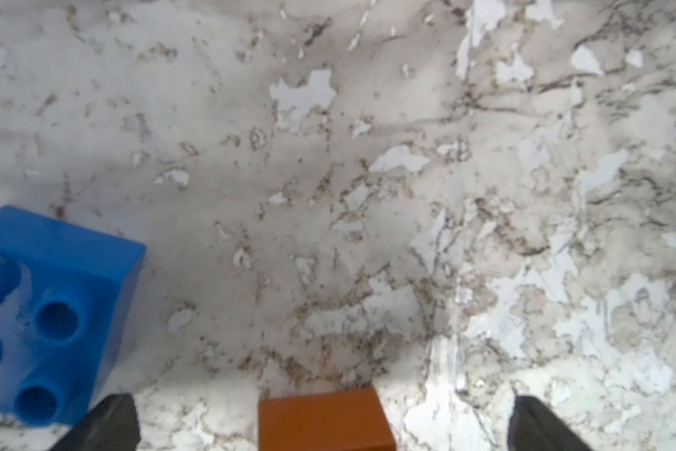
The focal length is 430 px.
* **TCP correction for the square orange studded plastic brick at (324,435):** 0.002 meters right, then 0.006 meters down
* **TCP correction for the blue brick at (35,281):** 0.055 meters left, then 0.032 meters up
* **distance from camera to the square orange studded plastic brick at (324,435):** 0.098 meters
